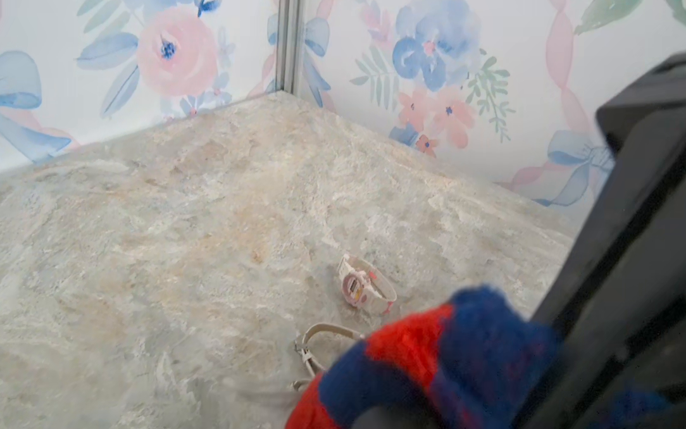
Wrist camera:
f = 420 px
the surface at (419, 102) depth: 73 centimetres
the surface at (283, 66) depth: 81 centimetres
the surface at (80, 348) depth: 32 centimetres
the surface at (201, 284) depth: 39 centimetres
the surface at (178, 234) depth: 44 centimetres
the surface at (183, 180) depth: 53 centimetres
